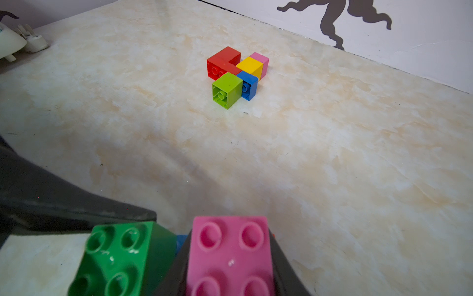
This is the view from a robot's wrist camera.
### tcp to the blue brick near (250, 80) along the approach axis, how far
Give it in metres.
Roughly 0.211 metres ahead of the tips.

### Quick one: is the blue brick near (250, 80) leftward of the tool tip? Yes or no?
No

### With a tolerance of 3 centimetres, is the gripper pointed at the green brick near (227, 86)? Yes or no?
No

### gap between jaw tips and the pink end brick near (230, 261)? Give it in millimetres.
Approximately 34 millimetres.

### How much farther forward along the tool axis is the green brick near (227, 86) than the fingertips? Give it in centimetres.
19.5 centimetres forward.

